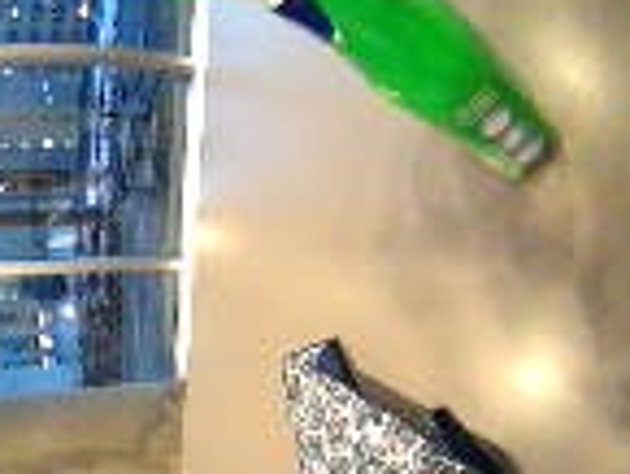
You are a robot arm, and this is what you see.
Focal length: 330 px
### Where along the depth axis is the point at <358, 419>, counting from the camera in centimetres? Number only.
30.3

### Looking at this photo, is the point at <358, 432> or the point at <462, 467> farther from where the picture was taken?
point at <358, 432>

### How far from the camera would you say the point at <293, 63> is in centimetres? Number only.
50.5

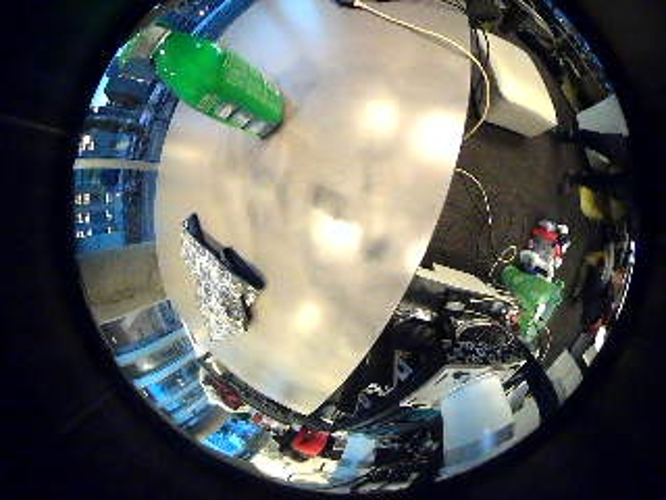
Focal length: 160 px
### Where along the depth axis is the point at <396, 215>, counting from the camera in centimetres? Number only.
18.3

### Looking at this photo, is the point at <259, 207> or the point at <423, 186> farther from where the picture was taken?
point at <259, 207>

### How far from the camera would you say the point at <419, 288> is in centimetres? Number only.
50.6

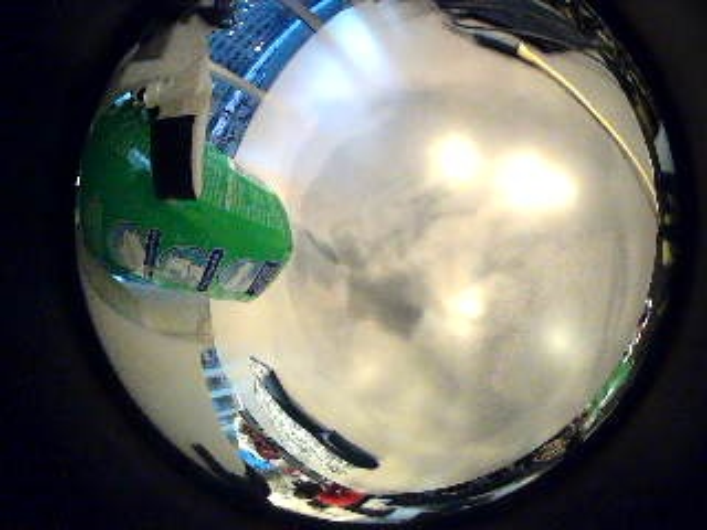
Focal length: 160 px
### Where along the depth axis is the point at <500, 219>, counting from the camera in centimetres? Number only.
10.5

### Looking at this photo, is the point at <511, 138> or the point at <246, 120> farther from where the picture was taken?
point at <246, 120>

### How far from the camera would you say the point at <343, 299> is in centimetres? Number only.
15.6

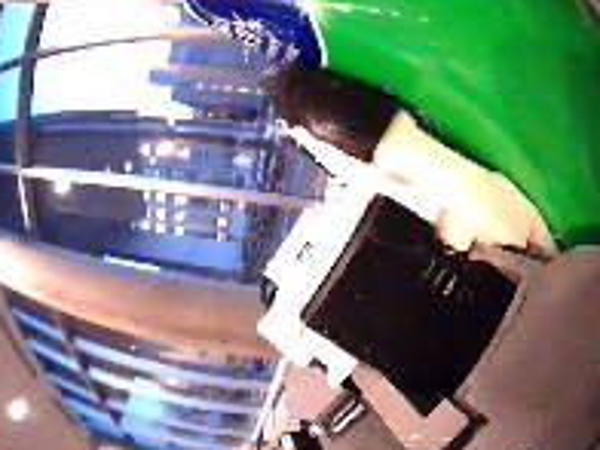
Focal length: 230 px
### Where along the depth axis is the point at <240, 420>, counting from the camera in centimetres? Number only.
336.1

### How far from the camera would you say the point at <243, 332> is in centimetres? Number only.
160.3

